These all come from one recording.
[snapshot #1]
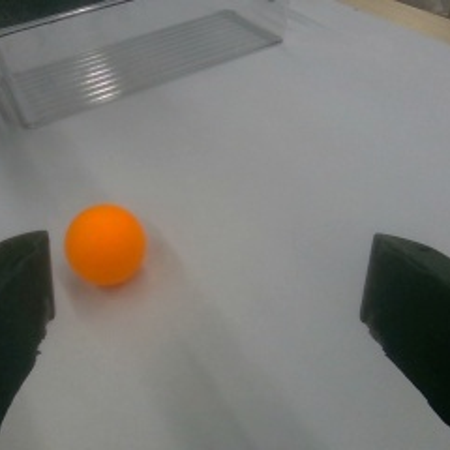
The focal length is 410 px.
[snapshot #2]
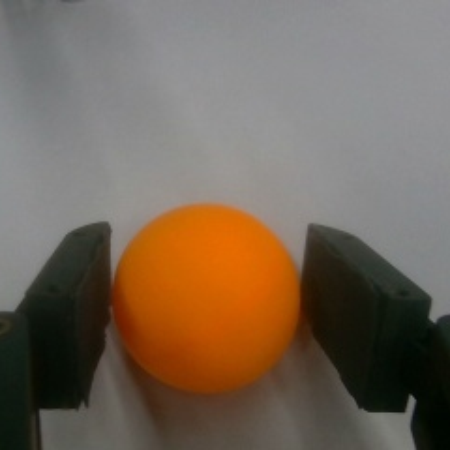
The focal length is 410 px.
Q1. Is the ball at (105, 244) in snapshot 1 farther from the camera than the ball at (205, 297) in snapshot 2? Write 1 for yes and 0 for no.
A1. 1

